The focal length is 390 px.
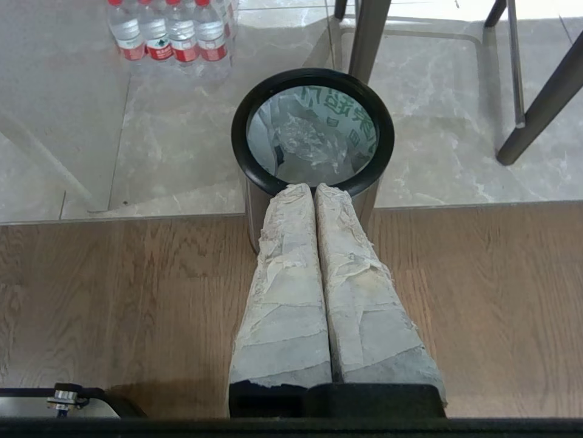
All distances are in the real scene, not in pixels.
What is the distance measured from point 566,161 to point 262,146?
2.418ft

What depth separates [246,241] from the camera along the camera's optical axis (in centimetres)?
79.4

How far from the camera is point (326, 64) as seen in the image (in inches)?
38.92

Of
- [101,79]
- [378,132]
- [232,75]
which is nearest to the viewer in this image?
[378,132]

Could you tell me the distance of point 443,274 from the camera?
0.767m

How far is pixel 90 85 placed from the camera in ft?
2.489

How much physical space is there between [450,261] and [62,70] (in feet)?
2.620

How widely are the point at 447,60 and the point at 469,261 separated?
534mm

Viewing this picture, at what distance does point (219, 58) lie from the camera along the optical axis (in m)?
0.910

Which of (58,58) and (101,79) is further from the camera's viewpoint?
(101,79)

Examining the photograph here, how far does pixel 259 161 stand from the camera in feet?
1.677

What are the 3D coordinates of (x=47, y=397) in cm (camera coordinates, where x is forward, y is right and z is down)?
(44.4, -28.7, 21.0)

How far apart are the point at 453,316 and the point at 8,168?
1.001 m

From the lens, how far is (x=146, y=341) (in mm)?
711

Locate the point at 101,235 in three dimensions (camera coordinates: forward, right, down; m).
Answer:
(0.793, -0.395, 0.034)

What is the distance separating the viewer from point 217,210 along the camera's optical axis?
0.818m

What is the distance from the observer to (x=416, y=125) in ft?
2.983

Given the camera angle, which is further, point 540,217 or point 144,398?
point 540,217

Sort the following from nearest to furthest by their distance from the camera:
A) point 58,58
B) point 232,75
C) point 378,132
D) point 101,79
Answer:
point 378,132 < point 58,58 < point 101,79 < point 232,75

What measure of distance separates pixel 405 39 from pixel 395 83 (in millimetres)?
160

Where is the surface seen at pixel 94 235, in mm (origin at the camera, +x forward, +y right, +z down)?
(793, -409, 34)

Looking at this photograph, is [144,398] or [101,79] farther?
[101,79]

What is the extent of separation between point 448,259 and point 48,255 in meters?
0.804
